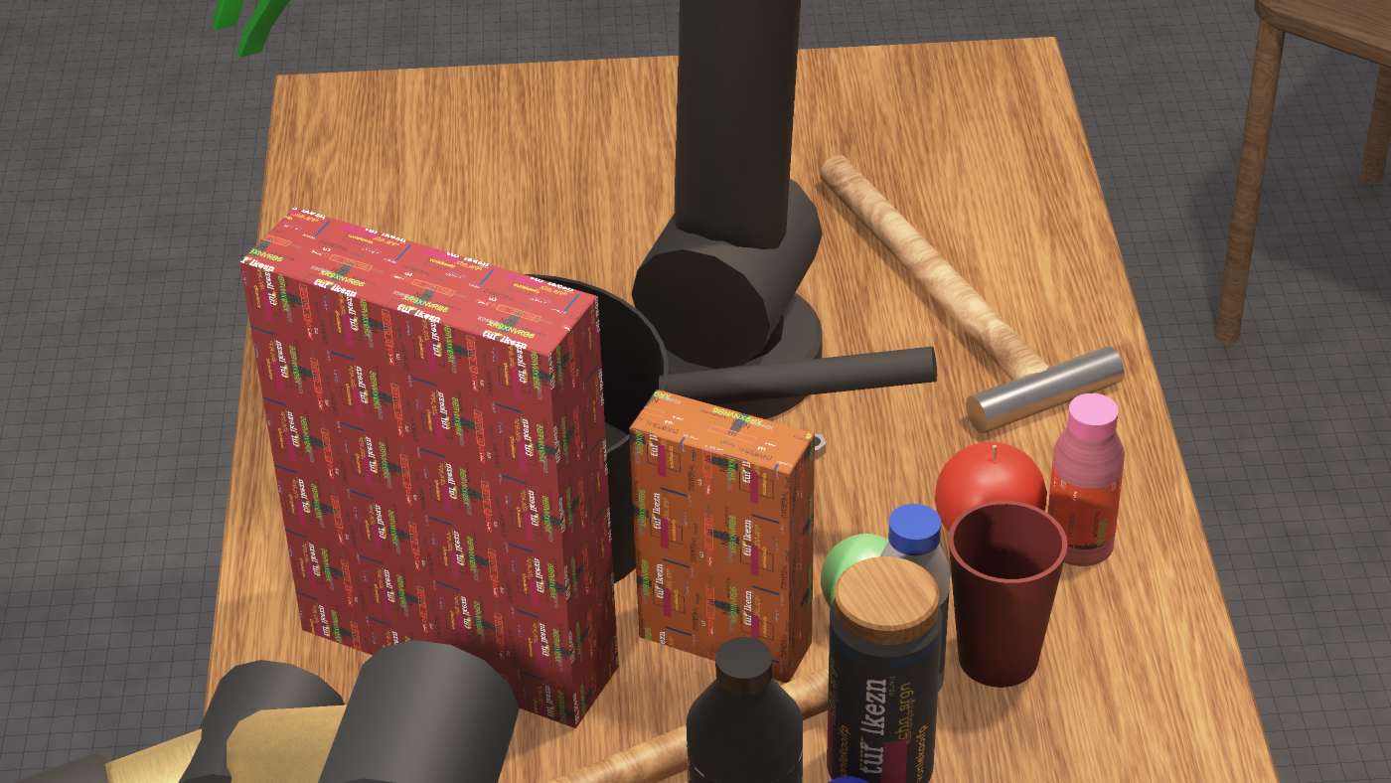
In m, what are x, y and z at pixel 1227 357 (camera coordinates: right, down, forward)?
(0.609, -0.039, 2.975)

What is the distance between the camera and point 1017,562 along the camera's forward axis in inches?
62.03

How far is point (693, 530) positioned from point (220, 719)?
1.186 feet

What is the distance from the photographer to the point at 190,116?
338.3 centimetres

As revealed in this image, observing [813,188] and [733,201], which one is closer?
[733,201]

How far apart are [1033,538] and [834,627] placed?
0.594 feet

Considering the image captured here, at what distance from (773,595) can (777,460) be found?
0.102 meters

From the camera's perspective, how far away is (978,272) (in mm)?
1883

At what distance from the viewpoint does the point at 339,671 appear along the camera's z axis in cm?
159.7

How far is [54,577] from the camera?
2.740 meters

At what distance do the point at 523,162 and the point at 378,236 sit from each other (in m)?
0.560

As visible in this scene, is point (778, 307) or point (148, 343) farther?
point (148, 343)

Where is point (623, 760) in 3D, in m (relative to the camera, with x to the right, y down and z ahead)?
(-0.042, 0.214, 1.504)

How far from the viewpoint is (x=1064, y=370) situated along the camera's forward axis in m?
1.758

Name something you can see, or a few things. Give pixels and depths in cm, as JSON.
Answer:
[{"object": "box", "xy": [438, 454], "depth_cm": 145.7}]

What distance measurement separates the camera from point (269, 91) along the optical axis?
3423 millimetres

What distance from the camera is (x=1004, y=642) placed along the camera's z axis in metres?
1.543
